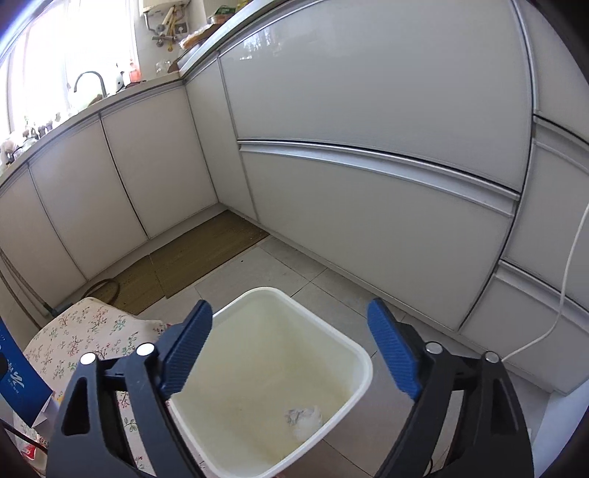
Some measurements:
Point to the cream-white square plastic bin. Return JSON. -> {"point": [362, 371]}
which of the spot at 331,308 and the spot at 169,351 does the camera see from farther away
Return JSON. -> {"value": "spot at 331,308"}
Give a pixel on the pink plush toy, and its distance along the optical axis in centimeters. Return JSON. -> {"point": null, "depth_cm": null}
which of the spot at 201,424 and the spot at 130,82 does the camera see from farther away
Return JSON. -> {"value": "spot at 130,82"}
